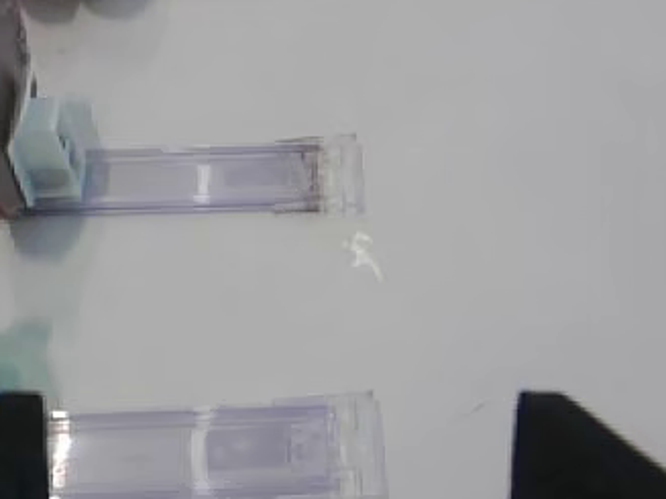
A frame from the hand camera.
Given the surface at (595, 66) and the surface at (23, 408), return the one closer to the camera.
The surface at (23, 408) is nearer the lens.

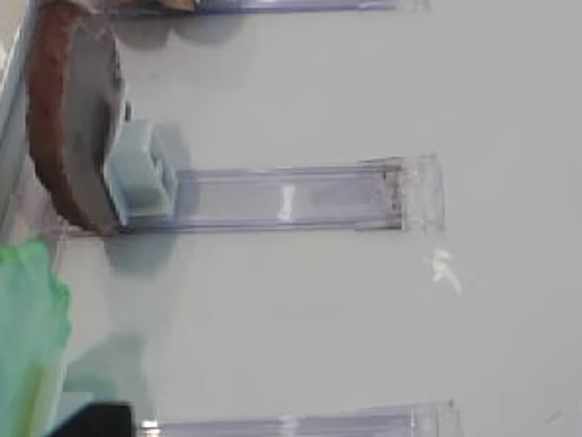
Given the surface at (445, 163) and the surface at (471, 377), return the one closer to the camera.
The surface at (471, 377) is nearer the lens.

